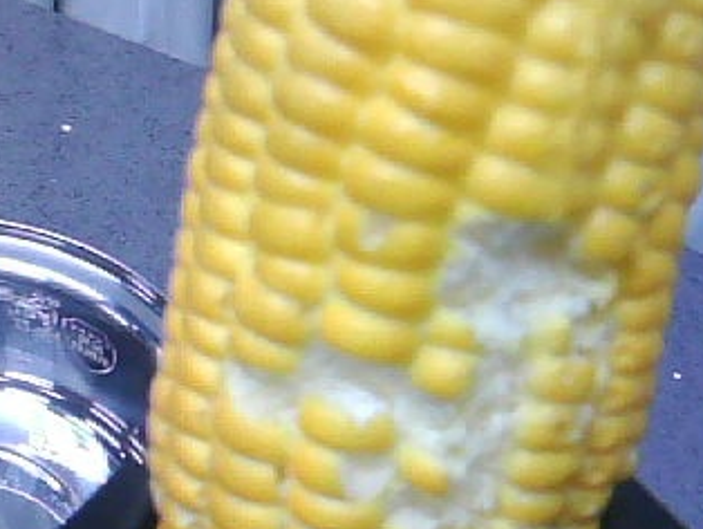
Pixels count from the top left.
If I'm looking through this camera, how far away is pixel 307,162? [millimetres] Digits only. 85
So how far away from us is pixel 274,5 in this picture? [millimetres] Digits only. 85
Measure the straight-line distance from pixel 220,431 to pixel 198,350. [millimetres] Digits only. 7
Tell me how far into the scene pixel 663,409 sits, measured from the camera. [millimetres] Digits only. 601
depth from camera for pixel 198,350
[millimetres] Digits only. 94
